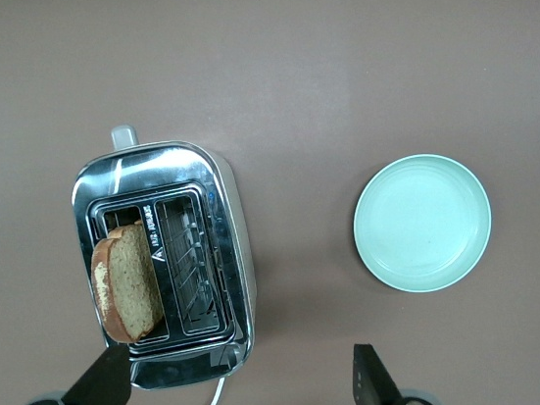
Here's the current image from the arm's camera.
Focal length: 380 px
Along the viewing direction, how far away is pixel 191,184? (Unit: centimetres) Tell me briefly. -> Along the camera's viewing axis, pixel 191,184 is 36.7 centimetres out.
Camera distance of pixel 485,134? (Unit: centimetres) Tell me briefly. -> The distance from the camera to pixel 485,134 is 55.2 centimetres.
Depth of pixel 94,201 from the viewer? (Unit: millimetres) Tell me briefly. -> The distance between the lens and pixel 94,201 is 365 millimetres.
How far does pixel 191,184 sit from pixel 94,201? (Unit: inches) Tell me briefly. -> The estimated distance from pixel 191,184 to pixel 94,201 is 3.8 inches.
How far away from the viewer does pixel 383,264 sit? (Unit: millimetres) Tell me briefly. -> The depth of pixel 383,264 is 557 millimetres.
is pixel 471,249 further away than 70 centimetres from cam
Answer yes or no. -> no
